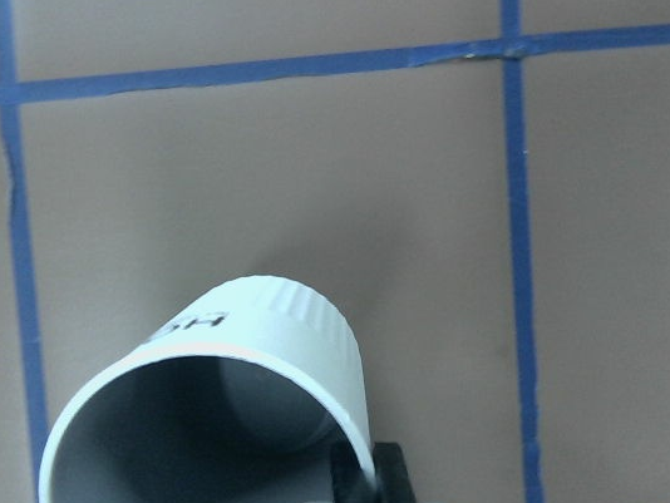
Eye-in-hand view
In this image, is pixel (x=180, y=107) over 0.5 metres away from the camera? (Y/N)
N
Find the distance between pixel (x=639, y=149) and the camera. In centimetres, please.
29.9 centimetres
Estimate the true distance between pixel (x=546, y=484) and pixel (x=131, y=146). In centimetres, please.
27.1 centimetres
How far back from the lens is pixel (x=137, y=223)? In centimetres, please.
28.8 centimetres
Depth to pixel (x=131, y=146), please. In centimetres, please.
28.6 centimetres
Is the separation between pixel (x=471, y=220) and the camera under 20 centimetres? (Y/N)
N
